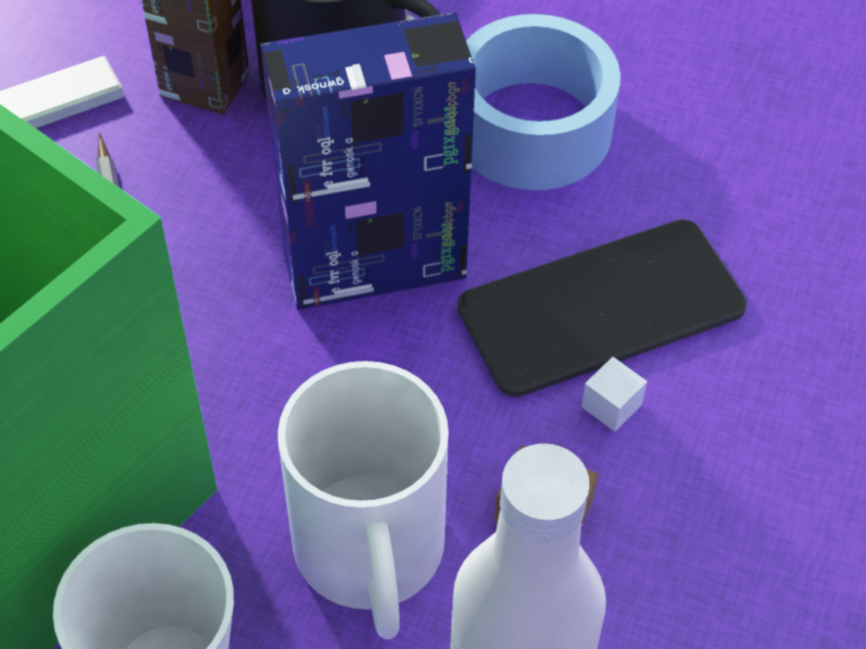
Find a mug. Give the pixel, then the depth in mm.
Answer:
(363, 458), 791 mm

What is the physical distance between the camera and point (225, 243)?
35.22 inches

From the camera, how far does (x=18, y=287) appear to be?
771 mm

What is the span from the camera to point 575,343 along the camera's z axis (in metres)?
0.847

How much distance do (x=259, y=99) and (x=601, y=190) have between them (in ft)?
0.708

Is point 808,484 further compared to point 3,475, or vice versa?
point 808,484

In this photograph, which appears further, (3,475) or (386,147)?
(386,147)

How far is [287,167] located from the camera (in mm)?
770

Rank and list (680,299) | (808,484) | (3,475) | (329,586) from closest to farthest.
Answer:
(3,475)
(329,586)
(808,484)
(680,299)

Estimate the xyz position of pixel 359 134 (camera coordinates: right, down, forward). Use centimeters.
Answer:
(-3.6, -9.2, 76.4)

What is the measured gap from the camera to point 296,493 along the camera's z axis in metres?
0.700

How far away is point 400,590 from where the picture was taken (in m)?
0.758

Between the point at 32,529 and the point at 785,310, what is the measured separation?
1.401 feet

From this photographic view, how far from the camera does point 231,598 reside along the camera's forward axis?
2.232 feet

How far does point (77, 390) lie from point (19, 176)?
3.90 inches

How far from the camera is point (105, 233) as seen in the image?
648 millimetres

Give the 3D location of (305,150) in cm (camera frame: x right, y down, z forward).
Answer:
(-6.2, -8.4, 76.4)

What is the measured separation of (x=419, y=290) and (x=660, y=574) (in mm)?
211
